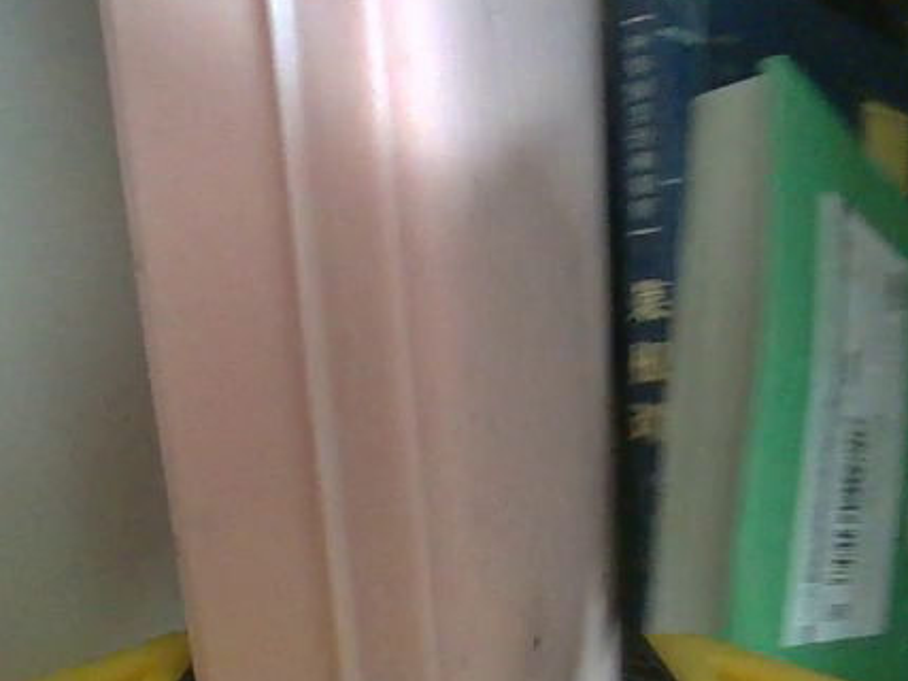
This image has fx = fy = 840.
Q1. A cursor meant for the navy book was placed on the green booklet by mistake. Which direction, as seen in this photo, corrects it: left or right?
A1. left

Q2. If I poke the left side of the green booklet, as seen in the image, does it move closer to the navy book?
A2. no

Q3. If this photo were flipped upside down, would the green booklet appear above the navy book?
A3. yes

